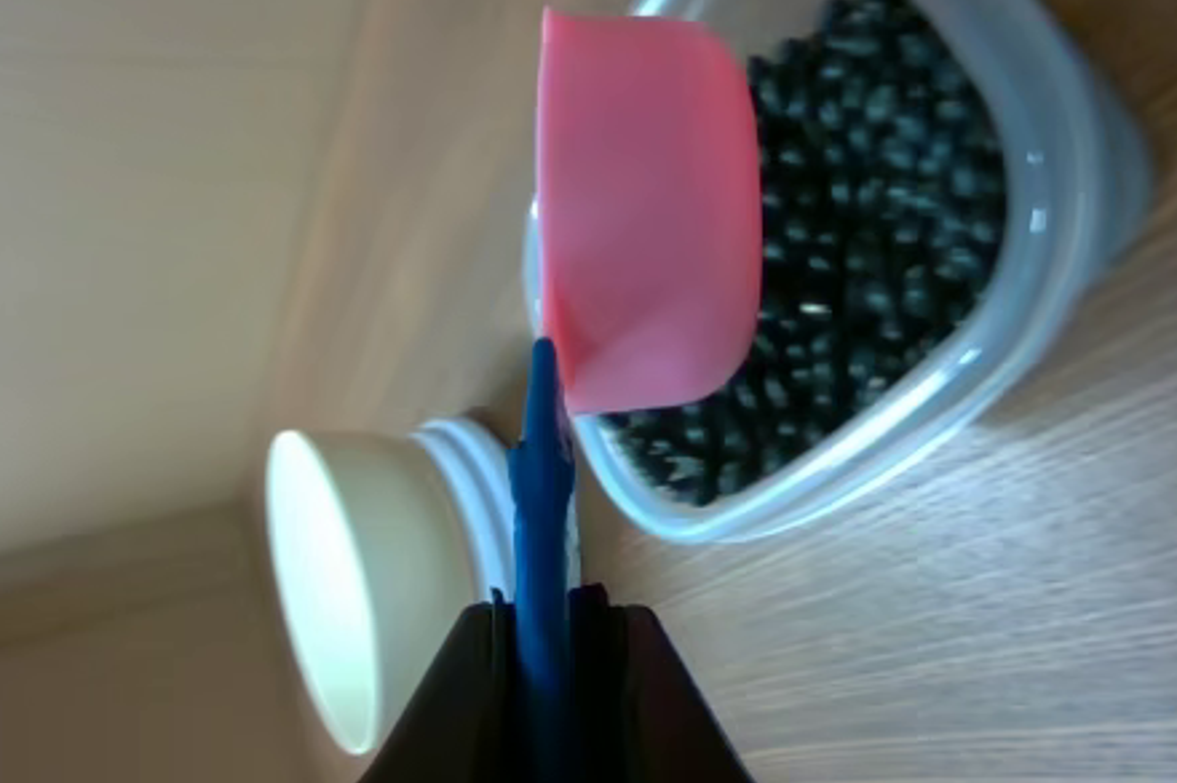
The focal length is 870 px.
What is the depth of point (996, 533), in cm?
23.0
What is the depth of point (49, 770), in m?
0.98
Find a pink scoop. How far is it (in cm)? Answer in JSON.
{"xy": [648, 145], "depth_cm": 13.0}
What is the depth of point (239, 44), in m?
0.54
